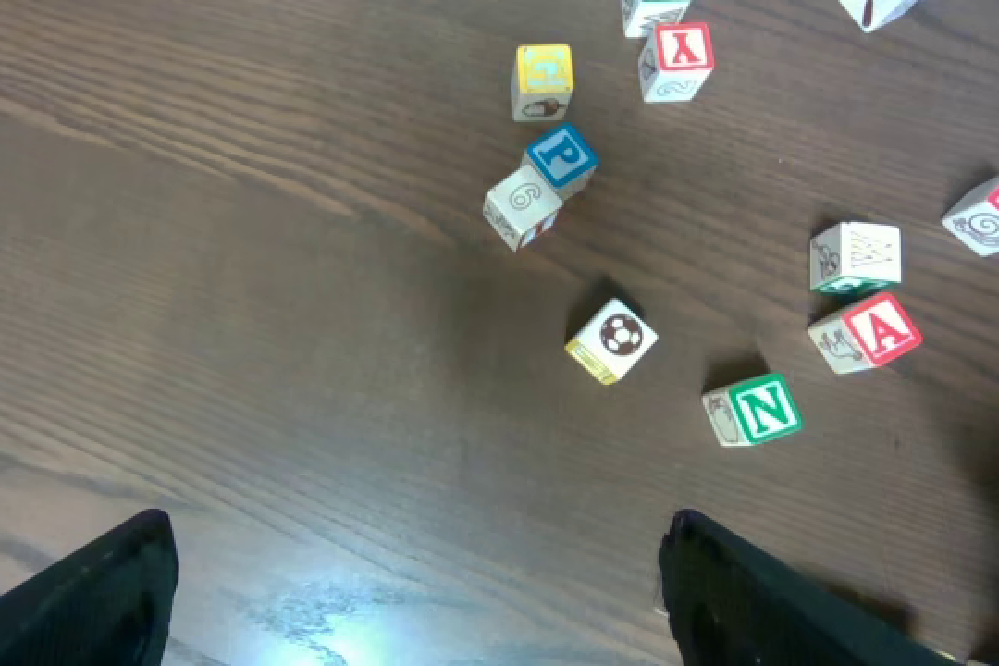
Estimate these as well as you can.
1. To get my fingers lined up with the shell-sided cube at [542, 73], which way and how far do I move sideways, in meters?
0.072 meters to the right.
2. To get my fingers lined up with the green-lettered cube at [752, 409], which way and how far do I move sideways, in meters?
0.166 meters to the right.
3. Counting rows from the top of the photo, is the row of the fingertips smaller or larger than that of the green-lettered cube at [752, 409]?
Larger.
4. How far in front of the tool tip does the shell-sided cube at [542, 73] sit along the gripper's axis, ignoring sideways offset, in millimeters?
291 millimeters.
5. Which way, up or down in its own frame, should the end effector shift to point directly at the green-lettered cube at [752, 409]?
Down.
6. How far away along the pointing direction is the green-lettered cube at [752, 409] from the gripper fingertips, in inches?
6.9 inches.
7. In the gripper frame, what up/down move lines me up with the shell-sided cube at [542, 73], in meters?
0.056 meters up.
